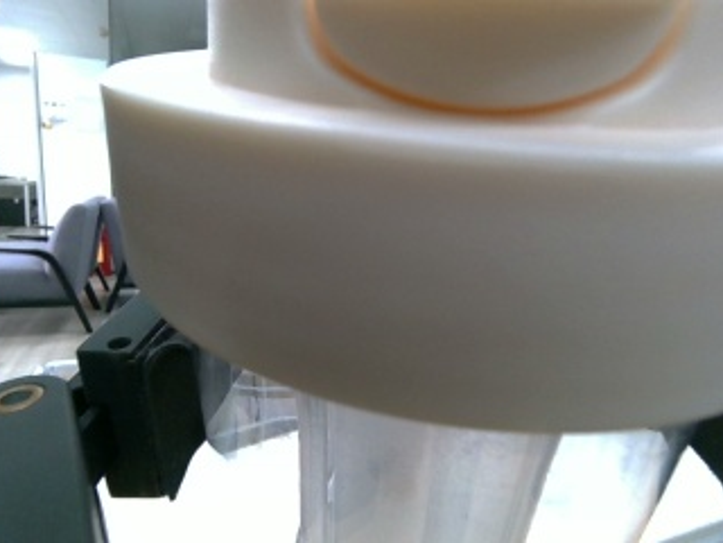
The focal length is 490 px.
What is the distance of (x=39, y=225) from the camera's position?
14.305 ft

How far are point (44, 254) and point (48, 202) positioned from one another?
193.7 cm

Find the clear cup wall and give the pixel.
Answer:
(425, 487)

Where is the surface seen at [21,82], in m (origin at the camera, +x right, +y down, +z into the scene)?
(-2.962, -1.646, 4.332)

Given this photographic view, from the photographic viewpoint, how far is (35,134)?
4396 mm

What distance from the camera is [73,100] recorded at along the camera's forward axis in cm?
447.3

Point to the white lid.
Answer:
(462,259)

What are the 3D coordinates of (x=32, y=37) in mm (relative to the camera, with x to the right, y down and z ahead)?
(-2865, -2041, 4331)

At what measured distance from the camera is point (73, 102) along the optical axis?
14.674ft

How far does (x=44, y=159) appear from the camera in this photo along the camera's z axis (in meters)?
4.41

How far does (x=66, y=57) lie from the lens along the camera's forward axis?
4.44 m

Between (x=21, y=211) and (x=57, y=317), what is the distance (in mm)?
1607

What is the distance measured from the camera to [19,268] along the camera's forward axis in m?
2.87

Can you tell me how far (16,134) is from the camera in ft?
14.29
